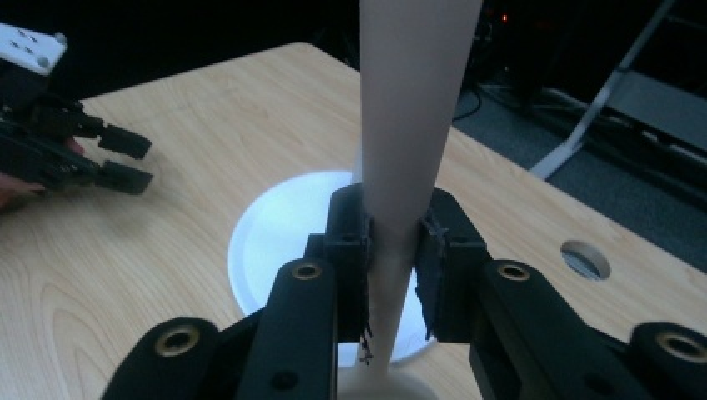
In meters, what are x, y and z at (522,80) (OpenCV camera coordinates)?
(0.823, -0.576, 1.748)

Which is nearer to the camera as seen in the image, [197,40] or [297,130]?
[297,130]

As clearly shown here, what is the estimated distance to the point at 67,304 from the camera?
0.276 meters

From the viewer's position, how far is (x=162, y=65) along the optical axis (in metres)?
1.281

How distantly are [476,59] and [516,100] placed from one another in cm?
29.3

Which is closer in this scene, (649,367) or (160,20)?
(649,367)

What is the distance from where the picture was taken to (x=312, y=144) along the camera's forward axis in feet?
1.474

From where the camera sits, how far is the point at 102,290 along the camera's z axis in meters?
0.287

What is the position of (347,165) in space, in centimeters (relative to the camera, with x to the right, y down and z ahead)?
(-0.6, -4.0, 42.8)

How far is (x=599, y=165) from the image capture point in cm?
151.8

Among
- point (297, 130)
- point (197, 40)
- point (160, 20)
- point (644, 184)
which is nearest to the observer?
point (297, 130)

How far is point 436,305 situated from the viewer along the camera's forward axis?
0.260ft

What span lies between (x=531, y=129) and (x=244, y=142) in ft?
5.125

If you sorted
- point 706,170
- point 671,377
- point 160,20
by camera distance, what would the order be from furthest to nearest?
point 706,170 → point 160,20 → point 671,377

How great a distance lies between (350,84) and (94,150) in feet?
1.155

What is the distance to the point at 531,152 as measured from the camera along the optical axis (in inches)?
60.19

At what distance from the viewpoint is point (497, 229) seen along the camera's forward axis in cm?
38.6

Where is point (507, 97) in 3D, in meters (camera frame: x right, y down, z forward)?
(0.784, -0.517, 1.829)

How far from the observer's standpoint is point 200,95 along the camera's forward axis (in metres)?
0.496

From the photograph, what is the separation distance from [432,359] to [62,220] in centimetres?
34.7

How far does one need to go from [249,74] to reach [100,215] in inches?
12.12

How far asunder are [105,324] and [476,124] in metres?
1.611

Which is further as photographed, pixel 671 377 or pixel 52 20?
pixel 52 20
